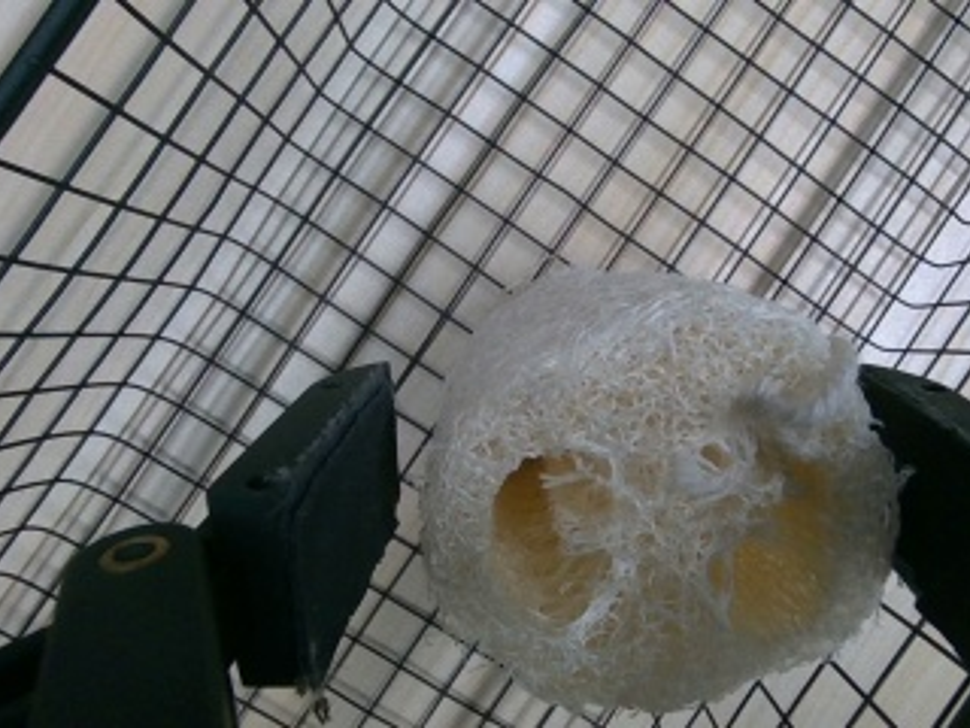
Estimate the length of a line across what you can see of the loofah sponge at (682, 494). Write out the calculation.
True size ~ 5.4 cm
Edges: (430, 477), (892, 509)
Size in the image = sqrt((892 - 430)**2 + (509 - 477)**2) = 463 px
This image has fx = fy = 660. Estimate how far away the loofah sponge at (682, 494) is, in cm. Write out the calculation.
Depth = focal length * true size / size in the image = 660 * 5.4 / 463 = 7.7 cm
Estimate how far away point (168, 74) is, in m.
0.15
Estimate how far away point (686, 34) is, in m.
0.16
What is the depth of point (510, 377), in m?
0.08
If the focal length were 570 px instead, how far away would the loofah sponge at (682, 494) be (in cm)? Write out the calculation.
Depth = focal length * true size / size in the image = 570 * 5.4 / 463 = 6.6 cm
